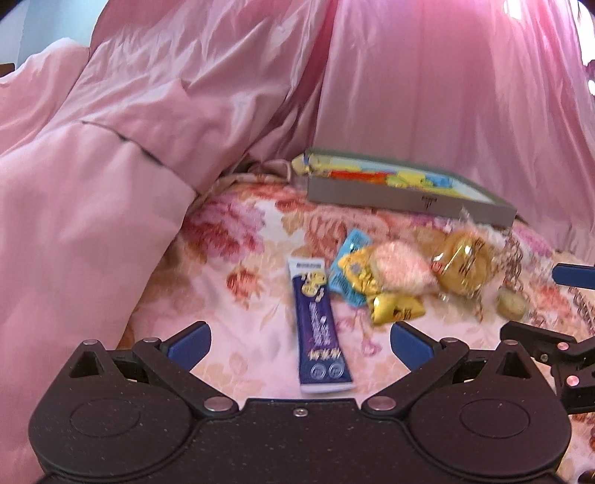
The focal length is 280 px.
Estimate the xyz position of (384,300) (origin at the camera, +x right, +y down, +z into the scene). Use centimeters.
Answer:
(8.6, 4.4, 27.5)

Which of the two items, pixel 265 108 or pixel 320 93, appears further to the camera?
pixel 320 93

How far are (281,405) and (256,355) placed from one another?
0.551 ft

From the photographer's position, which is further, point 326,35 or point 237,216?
point 326,35

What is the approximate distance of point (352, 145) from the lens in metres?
0.53

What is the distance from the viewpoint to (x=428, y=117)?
499mm

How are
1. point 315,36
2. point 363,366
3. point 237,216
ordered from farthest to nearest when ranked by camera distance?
point 315,36 → point 237,216 → point 363,366

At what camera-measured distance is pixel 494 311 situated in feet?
0.95

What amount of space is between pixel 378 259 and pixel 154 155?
10.19 inches

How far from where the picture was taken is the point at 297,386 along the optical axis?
0.20 meters

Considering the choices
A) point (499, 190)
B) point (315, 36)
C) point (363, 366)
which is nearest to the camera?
point (363, 366)

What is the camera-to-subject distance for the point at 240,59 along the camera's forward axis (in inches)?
16.37

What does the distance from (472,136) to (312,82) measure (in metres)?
0.40

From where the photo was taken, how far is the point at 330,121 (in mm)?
503

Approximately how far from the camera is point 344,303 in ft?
0.95

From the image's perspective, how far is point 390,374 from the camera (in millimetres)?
219

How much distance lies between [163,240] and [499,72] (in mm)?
798

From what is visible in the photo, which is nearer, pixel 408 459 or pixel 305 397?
pixel 408 459

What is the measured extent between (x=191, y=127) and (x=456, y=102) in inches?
22.08

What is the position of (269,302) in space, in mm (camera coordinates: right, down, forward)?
(-32, 46, 283)

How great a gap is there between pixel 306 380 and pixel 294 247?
6.55 inches

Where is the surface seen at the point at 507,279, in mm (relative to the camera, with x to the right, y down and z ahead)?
(310, 33, 332)

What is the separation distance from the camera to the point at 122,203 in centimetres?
19.4
